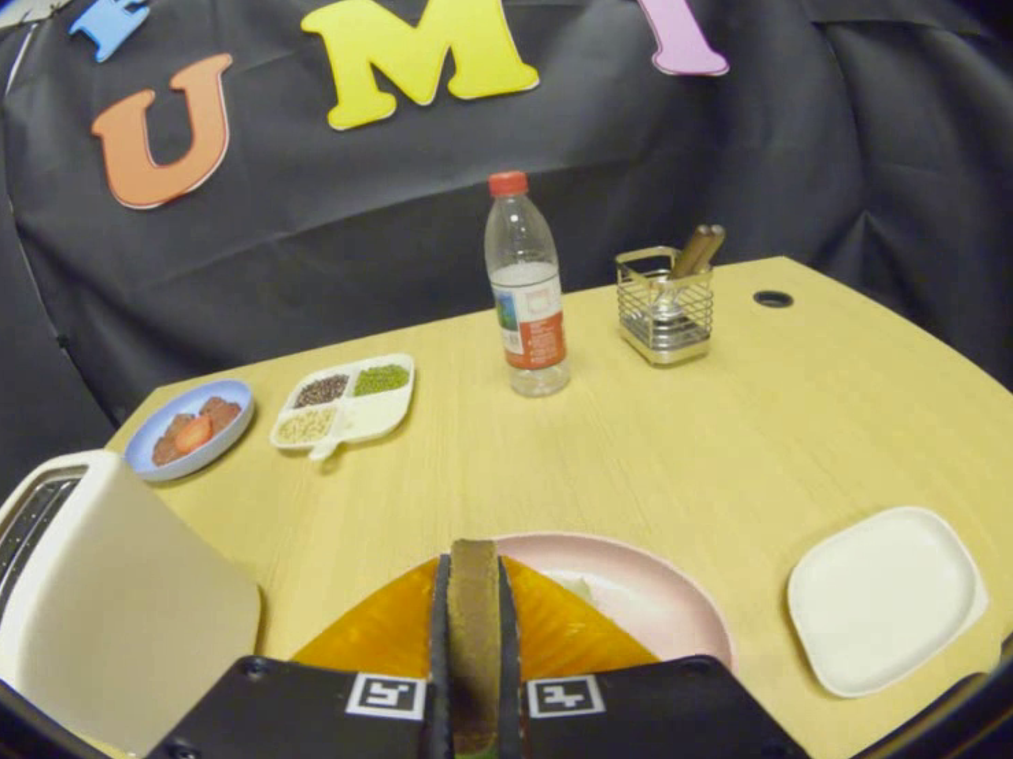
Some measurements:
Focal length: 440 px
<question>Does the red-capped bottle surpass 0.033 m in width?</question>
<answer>yes</answer>
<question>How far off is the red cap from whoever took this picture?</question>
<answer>0.337 m</answer>
